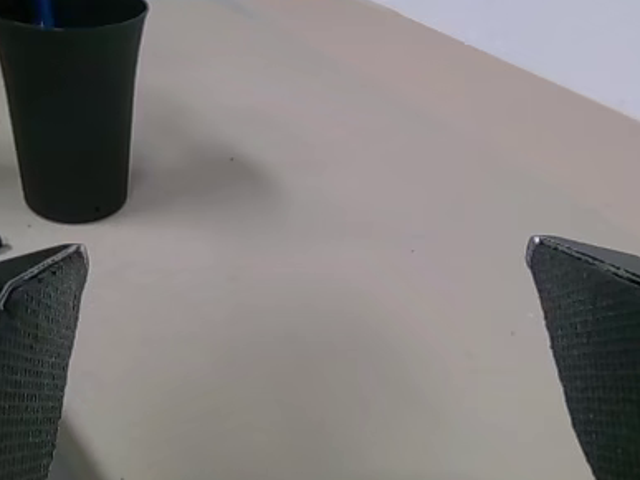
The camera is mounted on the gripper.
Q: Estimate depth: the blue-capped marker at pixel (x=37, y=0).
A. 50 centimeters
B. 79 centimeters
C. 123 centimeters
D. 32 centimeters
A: D.
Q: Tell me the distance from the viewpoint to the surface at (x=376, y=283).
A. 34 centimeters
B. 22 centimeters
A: A.
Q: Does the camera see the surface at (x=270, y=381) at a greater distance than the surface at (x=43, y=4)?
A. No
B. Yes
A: A.
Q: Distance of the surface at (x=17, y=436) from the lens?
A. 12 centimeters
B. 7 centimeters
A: B.
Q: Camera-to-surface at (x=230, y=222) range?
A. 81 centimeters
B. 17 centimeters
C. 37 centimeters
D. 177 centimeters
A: C.
